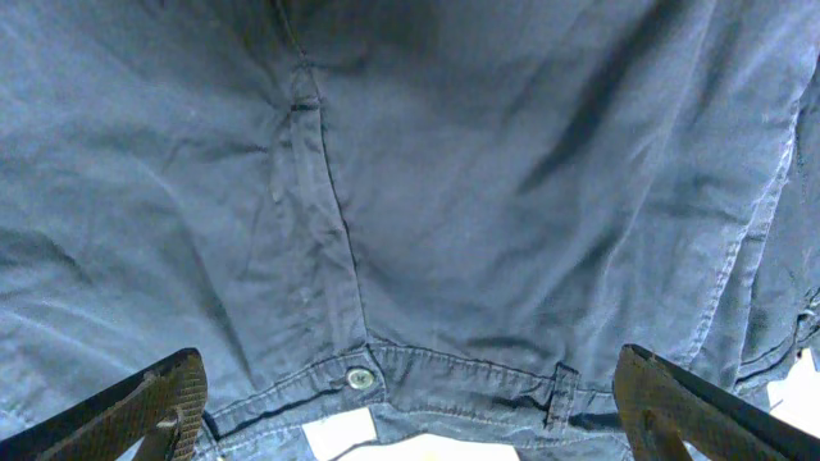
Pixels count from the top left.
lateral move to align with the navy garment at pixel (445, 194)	Right by 1.9 cm
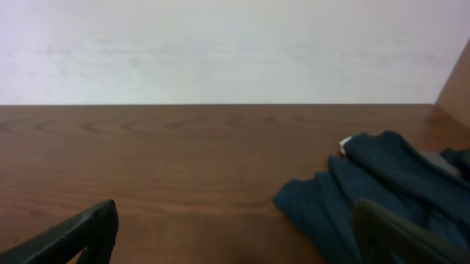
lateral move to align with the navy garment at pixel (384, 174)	Right by 21.9 cm
